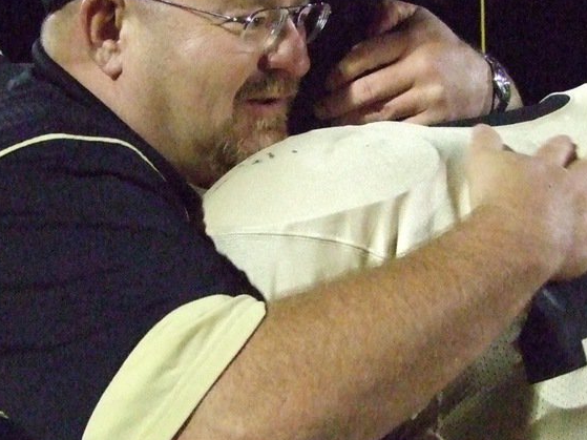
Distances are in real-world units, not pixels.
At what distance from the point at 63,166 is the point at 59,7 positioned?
0.36m

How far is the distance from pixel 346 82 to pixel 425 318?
22.0 inches

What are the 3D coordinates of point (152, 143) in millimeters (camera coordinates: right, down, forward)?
(-172, -94, 1603)

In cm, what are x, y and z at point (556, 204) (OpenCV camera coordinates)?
(28, -2, 139)

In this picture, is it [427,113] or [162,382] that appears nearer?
[162,382]

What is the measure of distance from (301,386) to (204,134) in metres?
0.48

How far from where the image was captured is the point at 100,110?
155 cm

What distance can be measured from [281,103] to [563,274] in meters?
0.44

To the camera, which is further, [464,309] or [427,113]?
[427,113]

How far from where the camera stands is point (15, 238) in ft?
4.33

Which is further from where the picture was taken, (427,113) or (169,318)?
(427,113)

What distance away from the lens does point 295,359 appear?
1.23 metres

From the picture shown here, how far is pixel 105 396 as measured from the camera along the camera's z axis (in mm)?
1246

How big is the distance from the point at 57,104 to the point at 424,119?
49 centimetres

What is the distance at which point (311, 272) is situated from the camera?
1.30 m

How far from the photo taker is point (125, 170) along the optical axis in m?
1.35

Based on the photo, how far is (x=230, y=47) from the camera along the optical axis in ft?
5.20

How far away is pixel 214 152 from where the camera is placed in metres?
1.61

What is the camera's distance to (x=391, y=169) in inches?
52.8

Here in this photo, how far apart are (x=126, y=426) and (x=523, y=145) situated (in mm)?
588

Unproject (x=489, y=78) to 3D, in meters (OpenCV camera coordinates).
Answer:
(0.28, -0.20, 1.83)
